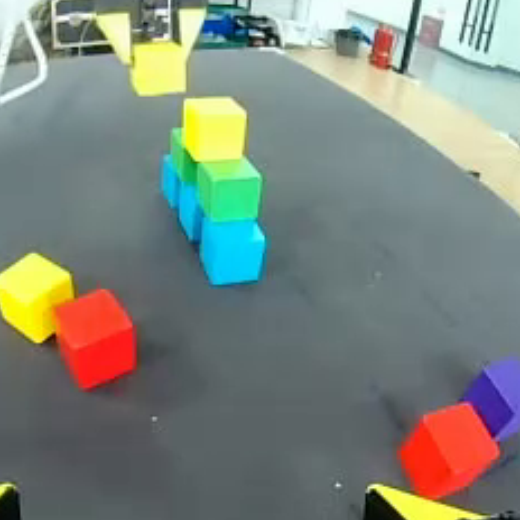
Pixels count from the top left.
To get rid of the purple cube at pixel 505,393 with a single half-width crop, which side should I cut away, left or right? right
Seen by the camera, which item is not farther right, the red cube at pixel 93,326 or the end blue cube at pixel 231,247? the red cube
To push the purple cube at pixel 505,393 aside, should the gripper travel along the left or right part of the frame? right
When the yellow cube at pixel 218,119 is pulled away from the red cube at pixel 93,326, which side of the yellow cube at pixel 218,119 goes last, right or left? left
